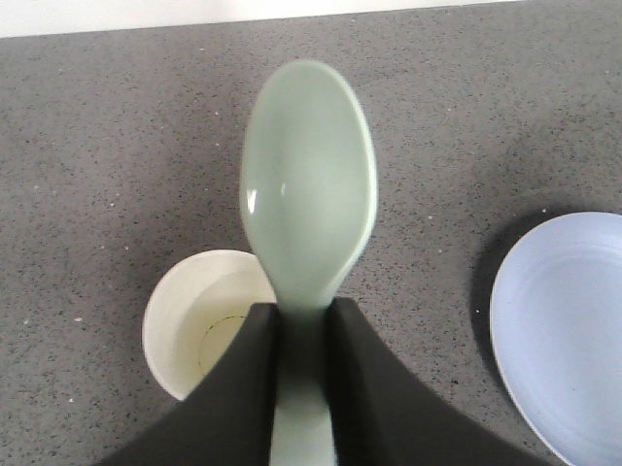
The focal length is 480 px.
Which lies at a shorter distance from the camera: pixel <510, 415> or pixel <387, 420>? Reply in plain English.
Between pixel <510, 415> and pixel <387, 420>, the one that comes first in depth is pixel <387, 420>.

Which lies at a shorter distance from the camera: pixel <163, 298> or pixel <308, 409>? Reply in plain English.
Between pixel <163, 298> and pixel <308, 409>, the one that comes first in depth is pixel <308, 409>.

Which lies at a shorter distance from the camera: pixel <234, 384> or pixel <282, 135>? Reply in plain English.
Between pixel <234, 384> and pixel <282, 135>, the one that comes first in depth is pixel <234, 384>.

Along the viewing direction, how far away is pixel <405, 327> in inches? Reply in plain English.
From the look of it, pixel <405, 327> is 15.6 inches from the camera.

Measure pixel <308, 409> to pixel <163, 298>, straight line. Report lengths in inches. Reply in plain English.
The distance separating pixel <308, 409> and pixel <163, 298> is roughly 7.3 inches.

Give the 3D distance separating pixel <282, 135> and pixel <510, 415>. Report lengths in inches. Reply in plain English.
The straight-line distance between pixel <282, 135> and pixel <510, 415> is 13.8 inches.

